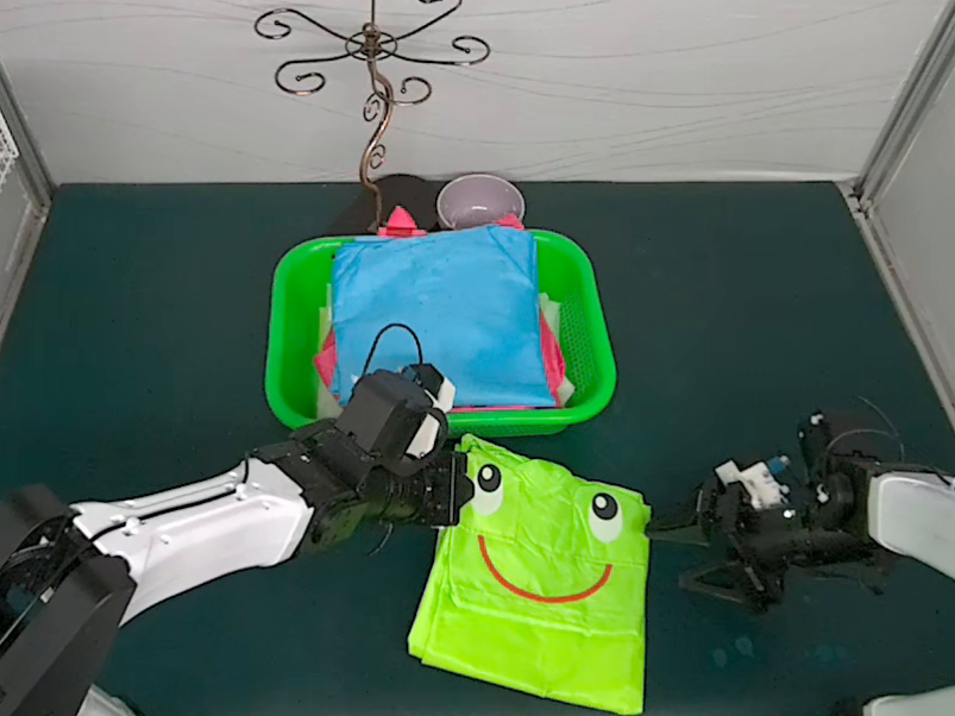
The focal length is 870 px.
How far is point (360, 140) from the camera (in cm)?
102.9
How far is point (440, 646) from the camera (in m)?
0.812
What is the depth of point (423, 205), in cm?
113.6
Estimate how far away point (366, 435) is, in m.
0.690
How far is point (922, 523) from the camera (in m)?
0.615
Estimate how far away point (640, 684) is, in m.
0.812
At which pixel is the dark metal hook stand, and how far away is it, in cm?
(302, 75), 87.3 cm
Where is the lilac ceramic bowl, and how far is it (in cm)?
(463, 201), 114.5 cm
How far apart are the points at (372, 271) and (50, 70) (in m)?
0.485
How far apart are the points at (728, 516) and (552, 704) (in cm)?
24.0
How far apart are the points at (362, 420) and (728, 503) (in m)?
0.365
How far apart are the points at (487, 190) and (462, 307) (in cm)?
21.9
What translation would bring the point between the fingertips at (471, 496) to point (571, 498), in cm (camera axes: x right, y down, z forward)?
10.6, 1.1, 3.4
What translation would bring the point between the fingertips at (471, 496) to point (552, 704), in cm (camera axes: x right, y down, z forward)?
7.2, 17.8, -6.1
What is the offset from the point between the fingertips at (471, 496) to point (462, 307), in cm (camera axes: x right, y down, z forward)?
-0.4, -18.4, 12.5
